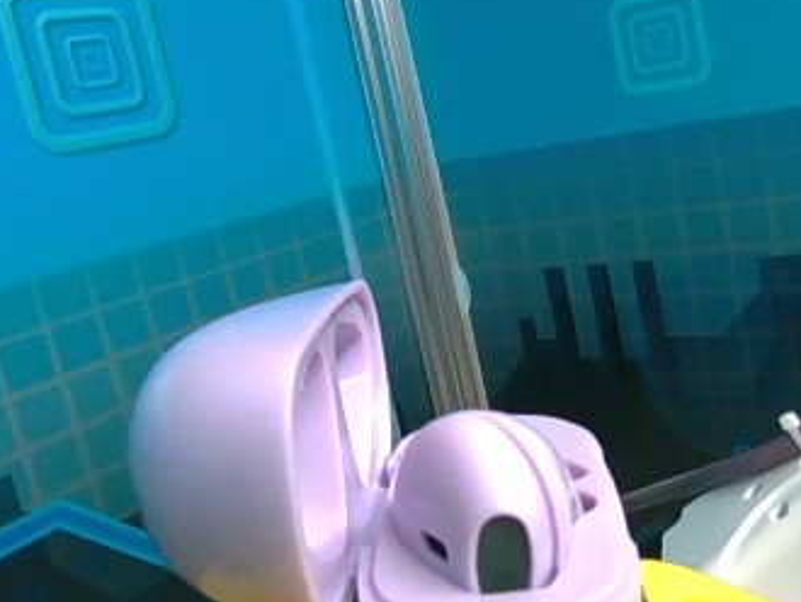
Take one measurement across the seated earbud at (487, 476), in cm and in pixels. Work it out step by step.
Actual size: about 1.4 cm
Opposite edges: (467, 588), (499, 416)
Apparent size = sqrt((499 - 467)^2 + (588 - 416)^2) = 175 px
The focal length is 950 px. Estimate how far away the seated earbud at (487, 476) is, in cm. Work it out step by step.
Distance = focal length * actual size / apparent size = 950 * 1.4 / 175 = 7.6 cm
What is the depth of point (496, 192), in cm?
84.8
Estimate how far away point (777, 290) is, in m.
0.73
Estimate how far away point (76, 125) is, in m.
0.63
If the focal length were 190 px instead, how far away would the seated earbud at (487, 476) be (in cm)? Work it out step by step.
Distance = focal length * actual size / apparent size = 190 * 1.4 / 175 = 1.5 cm
